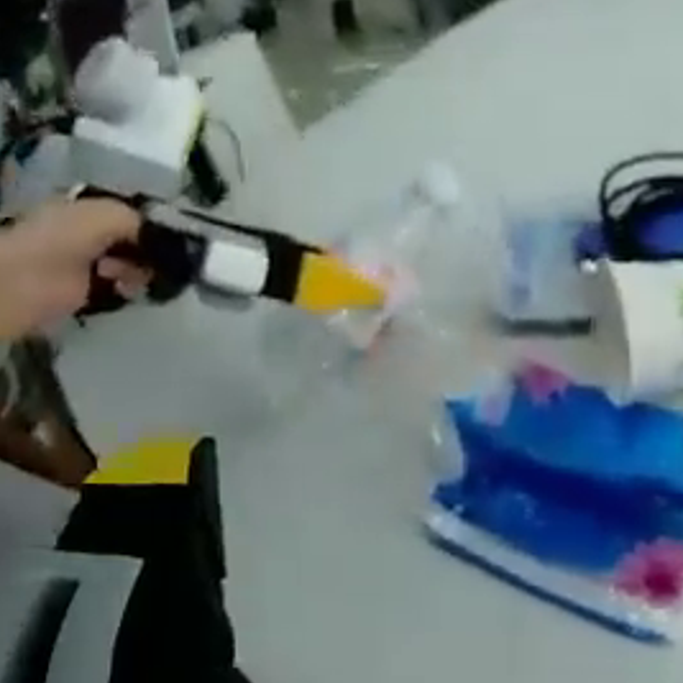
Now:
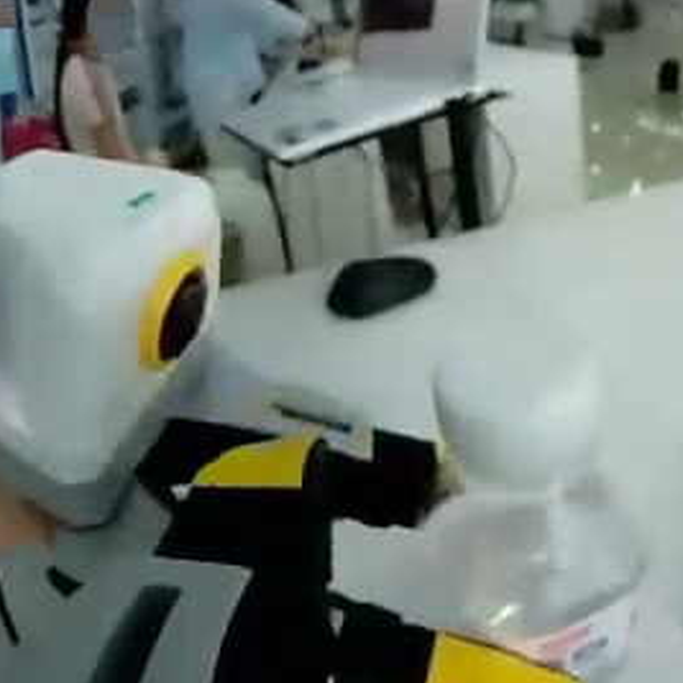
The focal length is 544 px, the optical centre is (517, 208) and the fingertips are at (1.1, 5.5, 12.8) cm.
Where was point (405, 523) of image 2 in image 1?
[287, 298]
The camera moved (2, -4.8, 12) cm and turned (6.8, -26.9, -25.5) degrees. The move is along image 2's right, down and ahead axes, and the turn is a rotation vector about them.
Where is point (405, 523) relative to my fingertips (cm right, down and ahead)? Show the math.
Same point in image 1: (287, 298)
Lens distortion: too large to triangulate
Depth ~ 14.7 cm
Right of the camera ~ -3.5 cm
Down from the camera ~ 9.8 cm
From the fingertips = (right, down, depth) - fingertips = (-3.5, 9.8, 14.7) - (1.1, 5.5, 12.8) = (-4.6, 4.3, 1.9) cm
Would closing now pinch that exact spot? no
